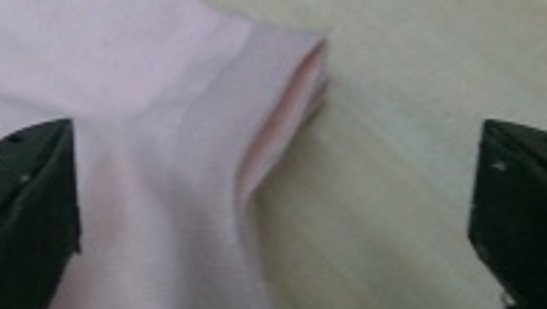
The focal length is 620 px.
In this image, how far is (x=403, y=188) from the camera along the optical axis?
0.455ft

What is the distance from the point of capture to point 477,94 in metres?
0.14

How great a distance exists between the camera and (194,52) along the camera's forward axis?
0.15 m

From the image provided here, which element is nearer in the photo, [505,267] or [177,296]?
[505,267]

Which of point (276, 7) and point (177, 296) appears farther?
point (276, 7)

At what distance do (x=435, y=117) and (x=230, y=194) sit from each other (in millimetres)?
50

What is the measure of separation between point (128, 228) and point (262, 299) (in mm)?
31

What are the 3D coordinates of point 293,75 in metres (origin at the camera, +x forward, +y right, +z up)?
(0.141, 0.004, 0.018)

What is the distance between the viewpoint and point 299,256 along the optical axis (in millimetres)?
135

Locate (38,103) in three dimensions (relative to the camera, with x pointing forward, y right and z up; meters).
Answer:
(0.140, -0.056, 0.012)

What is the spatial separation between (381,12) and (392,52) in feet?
0.04

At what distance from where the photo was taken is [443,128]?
143 mm

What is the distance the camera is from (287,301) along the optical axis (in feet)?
0.43

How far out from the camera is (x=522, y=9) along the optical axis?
15.1 cm

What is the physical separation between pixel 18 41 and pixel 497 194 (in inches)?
4.63

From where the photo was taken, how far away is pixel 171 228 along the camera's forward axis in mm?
132

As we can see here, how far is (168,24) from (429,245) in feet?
0.26

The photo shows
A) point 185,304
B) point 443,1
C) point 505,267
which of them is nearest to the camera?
point 505,267

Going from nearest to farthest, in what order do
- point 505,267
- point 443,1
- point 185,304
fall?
1. point 505,267
2. point 185,304
3. point 443,1

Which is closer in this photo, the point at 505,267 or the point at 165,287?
the point at 505,267

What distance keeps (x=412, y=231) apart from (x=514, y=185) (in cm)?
5.1

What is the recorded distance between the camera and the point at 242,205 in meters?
0.13

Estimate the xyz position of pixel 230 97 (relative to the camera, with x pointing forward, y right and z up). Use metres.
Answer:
(0.139, -0.010, 0.013)
